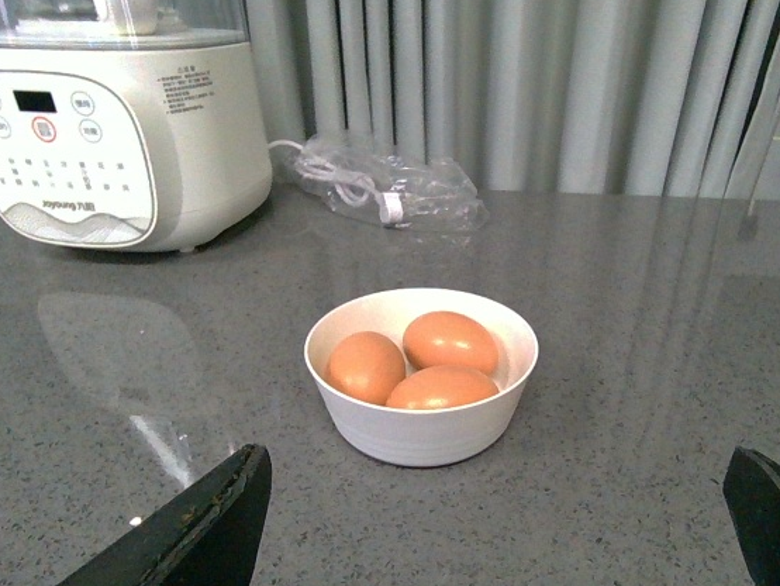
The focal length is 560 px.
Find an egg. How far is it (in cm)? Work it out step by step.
Pixel: (434, 388)
Edges: (392, 393), (492, 380)
Apparent size = √((492 − 392)² + (393 − 380)²) = 101 px
Actual size ≈ 4.9 cm
Depth = focal length × actual size ÷ apparent size = 560 × 4.9 ÷ 101 = 27.2 cm
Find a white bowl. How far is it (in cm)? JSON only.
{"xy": [393, 435], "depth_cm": 25.2}
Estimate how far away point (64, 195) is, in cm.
43.5
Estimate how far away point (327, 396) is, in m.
0.262
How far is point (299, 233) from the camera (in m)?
0.552
